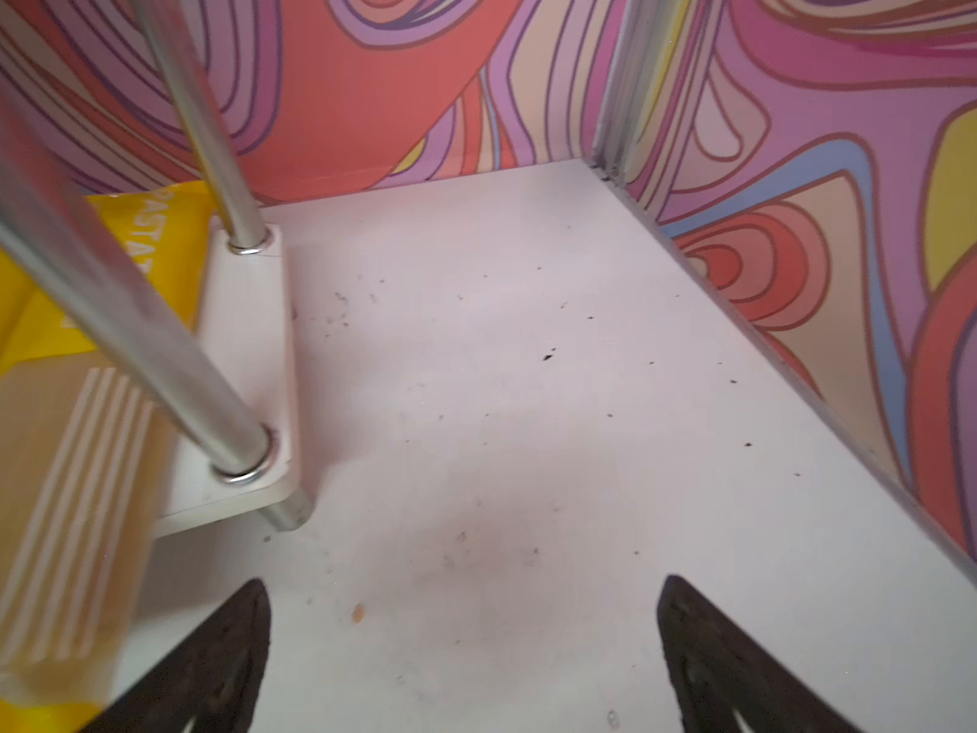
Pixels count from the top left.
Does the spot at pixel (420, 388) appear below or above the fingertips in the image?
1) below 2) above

2

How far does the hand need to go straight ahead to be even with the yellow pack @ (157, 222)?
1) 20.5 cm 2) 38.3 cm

1

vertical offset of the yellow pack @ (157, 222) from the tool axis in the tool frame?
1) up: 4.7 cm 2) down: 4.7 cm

1

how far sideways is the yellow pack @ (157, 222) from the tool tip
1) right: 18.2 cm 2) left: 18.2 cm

2

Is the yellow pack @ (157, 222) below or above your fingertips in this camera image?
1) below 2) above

2

